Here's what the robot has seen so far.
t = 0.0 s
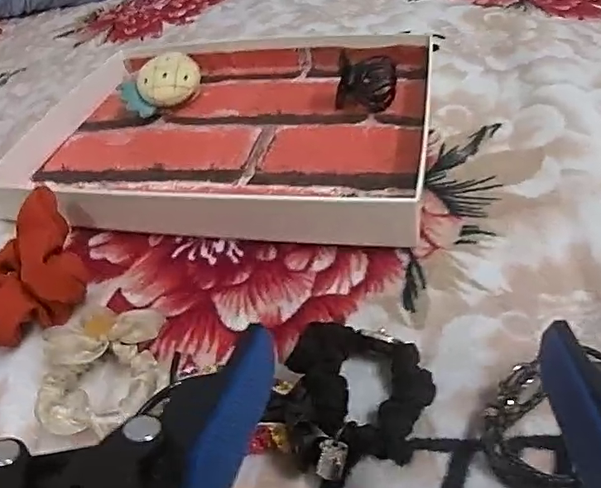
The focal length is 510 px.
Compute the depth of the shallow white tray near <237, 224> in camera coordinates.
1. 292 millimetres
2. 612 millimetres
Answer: 1. 292 millimetres
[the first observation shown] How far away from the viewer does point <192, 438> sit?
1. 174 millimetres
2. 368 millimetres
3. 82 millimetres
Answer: 3. 82 millimetres
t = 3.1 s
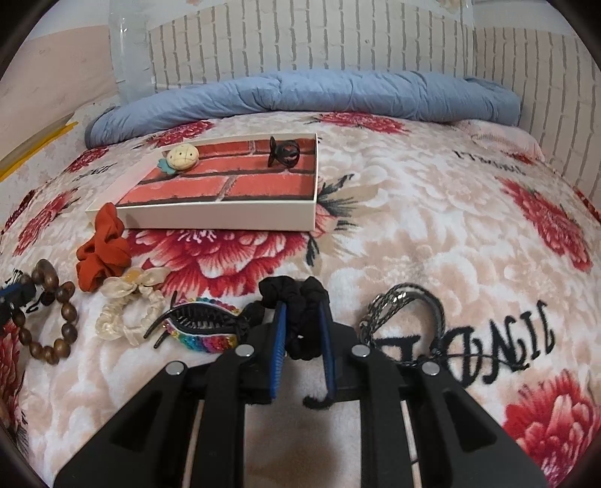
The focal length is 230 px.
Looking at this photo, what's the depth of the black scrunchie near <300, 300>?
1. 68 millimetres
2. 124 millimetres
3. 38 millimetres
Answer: 2. 124 millimetres
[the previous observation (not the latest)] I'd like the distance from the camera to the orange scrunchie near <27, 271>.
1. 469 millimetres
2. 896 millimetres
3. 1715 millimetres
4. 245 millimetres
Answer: 4. 245 millimetres
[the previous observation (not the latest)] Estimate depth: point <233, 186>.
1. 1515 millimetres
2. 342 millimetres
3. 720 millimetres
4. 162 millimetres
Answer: 2. 342 millimetres
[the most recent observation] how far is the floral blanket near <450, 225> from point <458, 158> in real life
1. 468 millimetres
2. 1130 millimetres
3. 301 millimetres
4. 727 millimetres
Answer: 3. 301 millimetres
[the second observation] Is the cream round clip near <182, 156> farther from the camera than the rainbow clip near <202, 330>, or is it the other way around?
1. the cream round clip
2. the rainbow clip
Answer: 1. the cream round clip
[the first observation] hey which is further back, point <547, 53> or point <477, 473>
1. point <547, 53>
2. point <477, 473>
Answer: 1. point <547, 53>
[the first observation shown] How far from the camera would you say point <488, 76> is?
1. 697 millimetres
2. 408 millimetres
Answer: 2. 408 millimetres
